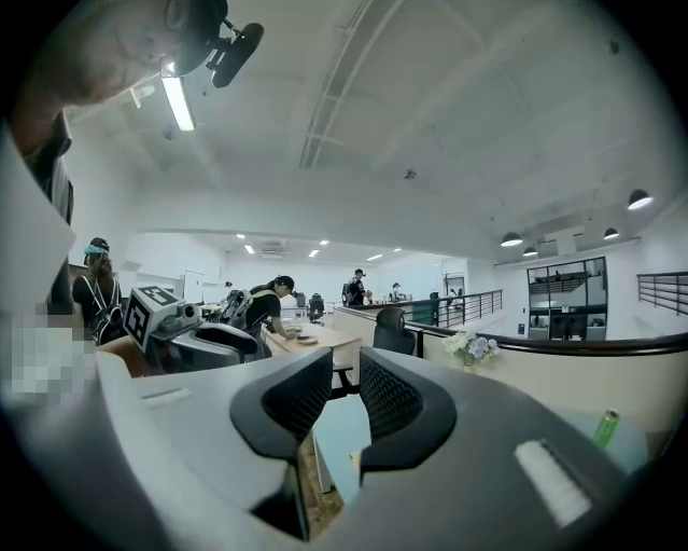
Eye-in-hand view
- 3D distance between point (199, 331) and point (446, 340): 3 feet
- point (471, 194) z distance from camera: 10 feet
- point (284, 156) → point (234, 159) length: 3 feet
